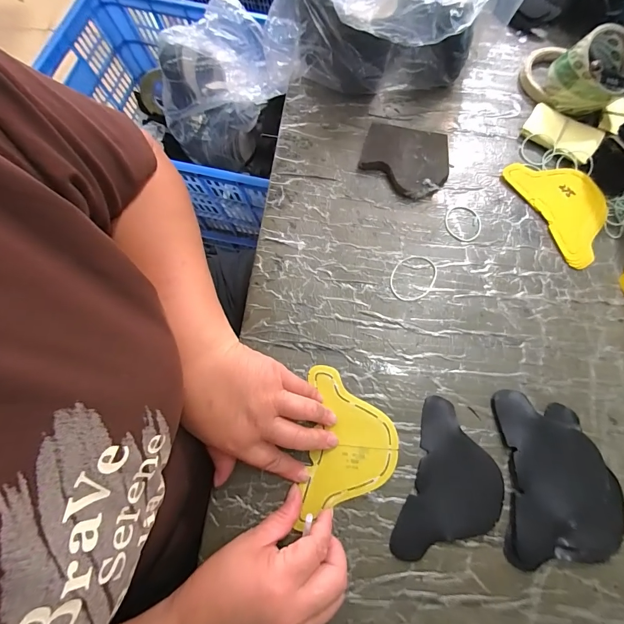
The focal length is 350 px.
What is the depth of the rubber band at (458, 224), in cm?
42.6
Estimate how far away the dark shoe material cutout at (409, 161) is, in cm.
43.9
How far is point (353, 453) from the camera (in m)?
0.336
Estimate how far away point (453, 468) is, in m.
0.336
